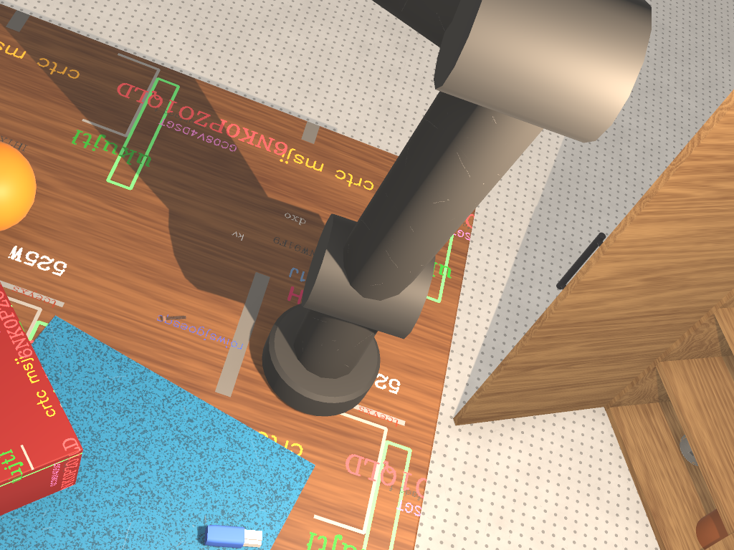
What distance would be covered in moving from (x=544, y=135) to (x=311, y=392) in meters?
1.530

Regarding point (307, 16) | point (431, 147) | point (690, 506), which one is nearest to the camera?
point (431, 147)

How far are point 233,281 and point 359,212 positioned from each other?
171mm

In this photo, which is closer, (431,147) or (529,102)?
(529,102)

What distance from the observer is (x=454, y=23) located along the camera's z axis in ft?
1.824

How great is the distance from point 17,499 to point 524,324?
1330 millimetres

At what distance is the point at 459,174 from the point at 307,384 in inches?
13.80

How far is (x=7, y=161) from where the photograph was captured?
2.944 feet

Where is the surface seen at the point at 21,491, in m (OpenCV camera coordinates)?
(-0.262, 0.164, 0.785)

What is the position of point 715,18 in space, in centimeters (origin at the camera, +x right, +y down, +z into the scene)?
(93.9, -69.1, 279.4)

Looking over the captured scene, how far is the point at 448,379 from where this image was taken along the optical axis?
1.866 meters

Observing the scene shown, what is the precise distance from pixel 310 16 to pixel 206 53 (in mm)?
287

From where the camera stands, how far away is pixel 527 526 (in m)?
1.750

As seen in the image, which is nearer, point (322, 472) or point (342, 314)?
point (342, 314)

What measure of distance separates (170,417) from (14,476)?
0.544ft

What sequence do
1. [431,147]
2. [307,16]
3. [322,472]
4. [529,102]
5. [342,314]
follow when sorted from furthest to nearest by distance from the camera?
[307,16] → [322,472] → [342,314] → [431,147] → [529,102]

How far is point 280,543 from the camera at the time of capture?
0.863 meters

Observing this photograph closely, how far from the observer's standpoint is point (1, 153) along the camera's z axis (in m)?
0.899

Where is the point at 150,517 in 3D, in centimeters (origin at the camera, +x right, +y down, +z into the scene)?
(-17.5, 19.7, 84.0)

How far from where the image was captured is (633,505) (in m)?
1.840

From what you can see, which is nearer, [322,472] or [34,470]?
[34,470]

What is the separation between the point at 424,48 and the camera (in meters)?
2.353

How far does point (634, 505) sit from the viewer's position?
1.841m
